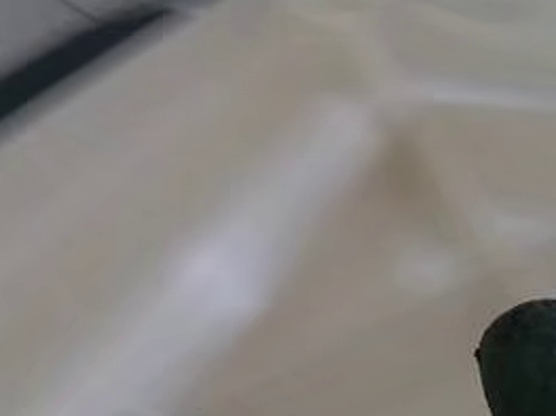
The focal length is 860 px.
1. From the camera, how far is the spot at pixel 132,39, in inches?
around 19.0 in
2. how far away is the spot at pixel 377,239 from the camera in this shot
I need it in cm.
around 28.3 cm
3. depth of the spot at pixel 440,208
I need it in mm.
around 291 mm
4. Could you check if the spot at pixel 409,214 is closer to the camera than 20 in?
yes
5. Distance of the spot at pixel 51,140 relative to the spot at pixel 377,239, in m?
around 0.131 m
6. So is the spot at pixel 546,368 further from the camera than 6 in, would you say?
no
